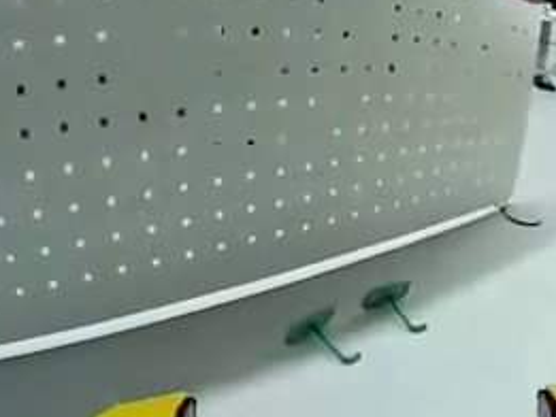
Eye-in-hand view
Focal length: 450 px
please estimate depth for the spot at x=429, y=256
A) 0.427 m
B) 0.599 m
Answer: A)
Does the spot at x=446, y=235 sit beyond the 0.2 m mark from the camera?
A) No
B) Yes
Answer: B)
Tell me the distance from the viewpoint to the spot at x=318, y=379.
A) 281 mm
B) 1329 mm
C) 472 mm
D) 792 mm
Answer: A)
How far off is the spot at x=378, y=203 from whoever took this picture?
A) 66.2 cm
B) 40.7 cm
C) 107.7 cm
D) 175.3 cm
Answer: B)
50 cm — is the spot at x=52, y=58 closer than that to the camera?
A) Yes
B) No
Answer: A)
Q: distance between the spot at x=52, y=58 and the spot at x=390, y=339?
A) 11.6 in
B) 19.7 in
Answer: A)
